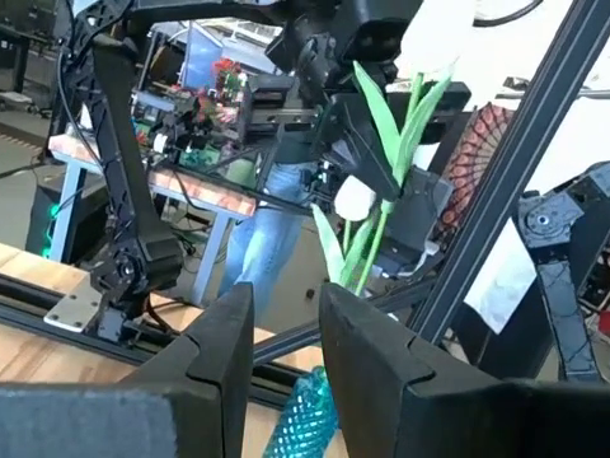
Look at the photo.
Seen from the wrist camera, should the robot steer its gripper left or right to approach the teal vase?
Right.

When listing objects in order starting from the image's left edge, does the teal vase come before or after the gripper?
After.

